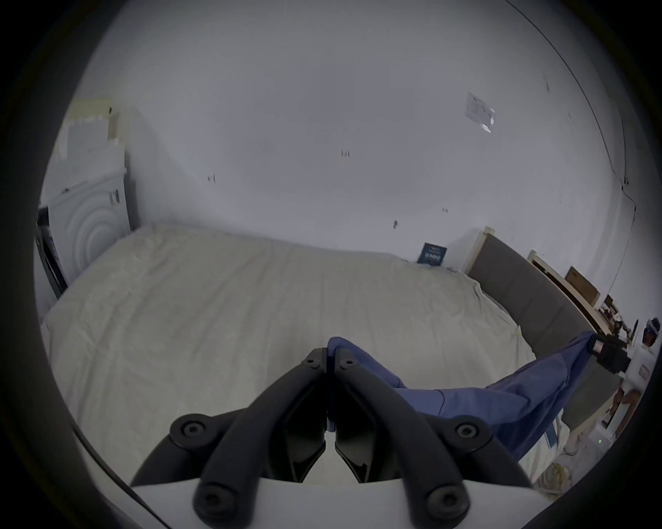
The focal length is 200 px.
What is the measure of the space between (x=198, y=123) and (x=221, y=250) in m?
0.672

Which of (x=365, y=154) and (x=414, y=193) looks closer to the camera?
(x=365, y=154)

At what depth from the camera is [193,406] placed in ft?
0.842

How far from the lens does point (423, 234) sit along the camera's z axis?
101.8 centimetres

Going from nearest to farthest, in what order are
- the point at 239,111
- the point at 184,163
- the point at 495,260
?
1. the point at 239,111
2. the point at 184,163
3. the point at 495,260

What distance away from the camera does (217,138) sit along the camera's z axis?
706 mm

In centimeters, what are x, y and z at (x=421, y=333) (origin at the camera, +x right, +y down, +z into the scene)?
(29.6, 22.4, 57.5)

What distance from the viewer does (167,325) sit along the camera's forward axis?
0.383 m

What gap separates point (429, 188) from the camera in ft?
2.901

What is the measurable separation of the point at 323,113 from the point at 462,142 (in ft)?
2.381

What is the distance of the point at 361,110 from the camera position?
686 millimetres

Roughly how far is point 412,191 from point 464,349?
0.758m

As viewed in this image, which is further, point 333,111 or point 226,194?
point 226,194

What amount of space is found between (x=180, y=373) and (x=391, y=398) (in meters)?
0.470

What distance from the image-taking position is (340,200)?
0.912 meters

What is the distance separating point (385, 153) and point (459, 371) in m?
0.922

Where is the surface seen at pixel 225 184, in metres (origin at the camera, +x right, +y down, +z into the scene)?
(-0.530, -0.404, 0.830)

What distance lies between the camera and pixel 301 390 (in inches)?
2.72

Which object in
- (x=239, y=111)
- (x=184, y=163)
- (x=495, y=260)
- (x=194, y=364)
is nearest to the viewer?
(x=194, y=364)

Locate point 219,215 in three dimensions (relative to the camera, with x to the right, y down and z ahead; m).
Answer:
(-0.595, -0.265, 0.909)

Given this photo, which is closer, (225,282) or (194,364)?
(194,364)

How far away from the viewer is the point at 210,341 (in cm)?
39.7

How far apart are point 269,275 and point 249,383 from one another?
15.86 inches
